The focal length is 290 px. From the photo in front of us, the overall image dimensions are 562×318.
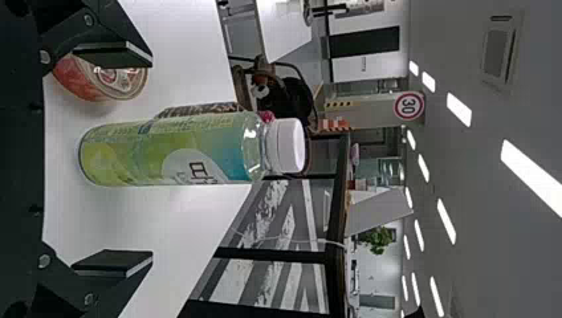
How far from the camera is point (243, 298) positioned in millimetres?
2222

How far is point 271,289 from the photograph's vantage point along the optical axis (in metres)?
2.772

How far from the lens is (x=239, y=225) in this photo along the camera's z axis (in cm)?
210.8

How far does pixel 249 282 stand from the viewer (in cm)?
233.9

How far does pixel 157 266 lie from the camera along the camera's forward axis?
0.325 m

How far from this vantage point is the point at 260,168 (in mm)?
219
